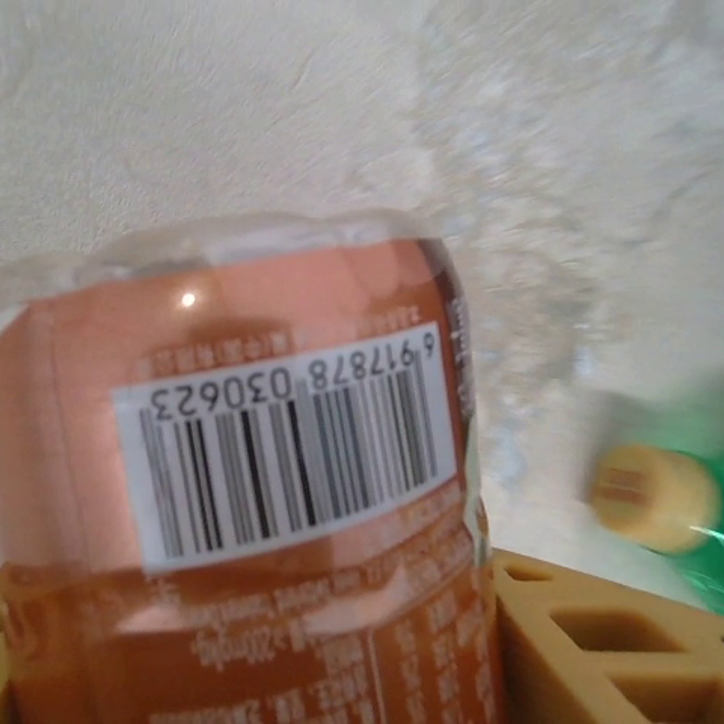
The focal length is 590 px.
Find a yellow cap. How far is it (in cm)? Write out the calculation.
Position in the image: (655, 496)
Opposite edges: (643, 545), (670, 451)
Apparent span = sqrt((670 - 643)^2 + (545 - 451)^2) = 98 px
Physical span ≈ 2.9 cm
Depth = focal length * physical span / apparent span = 590 * 2.9 / 98 = 17.5 cm
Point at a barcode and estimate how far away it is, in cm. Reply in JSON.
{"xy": [263, 456], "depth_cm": 5.4}
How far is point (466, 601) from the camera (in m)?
0.062
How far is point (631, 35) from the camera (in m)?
0.202
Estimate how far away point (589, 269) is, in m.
0.193
